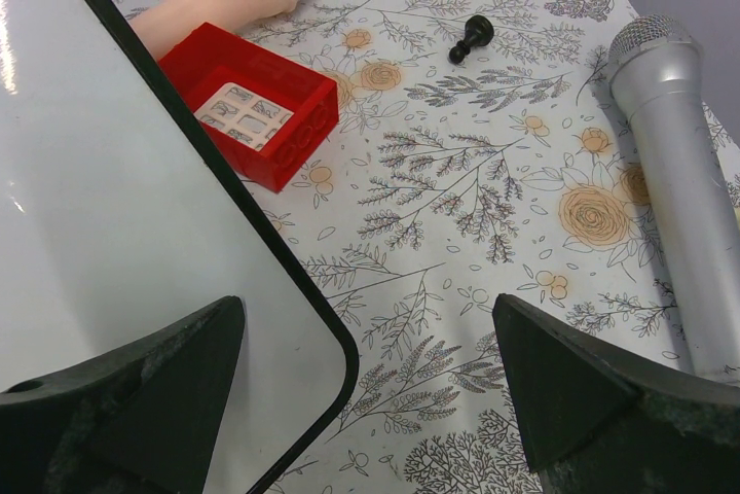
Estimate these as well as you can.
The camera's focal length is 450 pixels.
State whether the silver cylinder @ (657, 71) appears left or right of the gripper. Answer: right
Along the gripper's pointing direction, how far is the fingertip plane from the silver cylinder? [inches] Number only. Answer: 6.0
